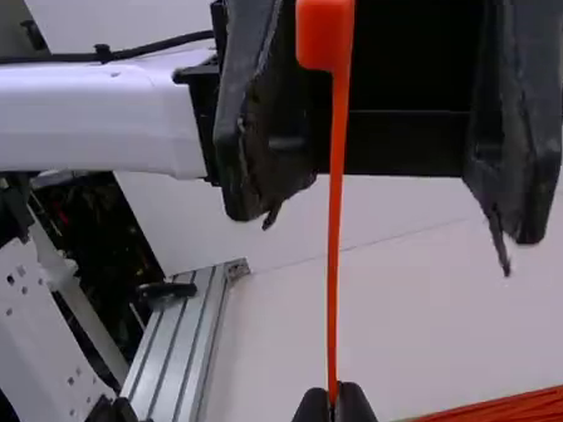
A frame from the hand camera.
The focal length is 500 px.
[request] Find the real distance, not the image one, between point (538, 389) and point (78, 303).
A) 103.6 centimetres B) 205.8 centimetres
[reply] A) 103.6 centimetres
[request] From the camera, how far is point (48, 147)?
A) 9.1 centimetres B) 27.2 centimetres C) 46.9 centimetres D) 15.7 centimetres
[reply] B) 27.2 centimetres
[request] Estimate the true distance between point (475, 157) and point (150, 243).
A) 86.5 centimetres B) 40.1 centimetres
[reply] A) 86.5 centimetres
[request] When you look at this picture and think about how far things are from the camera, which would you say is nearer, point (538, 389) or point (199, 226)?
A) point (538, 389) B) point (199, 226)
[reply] A) point (538, 389)
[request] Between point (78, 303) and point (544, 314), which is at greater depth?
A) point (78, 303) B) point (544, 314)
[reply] A) point (78, 303)
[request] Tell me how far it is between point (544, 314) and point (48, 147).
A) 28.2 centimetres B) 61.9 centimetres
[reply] B) 61.9 centimetres
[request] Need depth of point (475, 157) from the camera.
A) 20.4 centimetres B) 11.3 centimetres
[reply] B) 11.3 centimetres
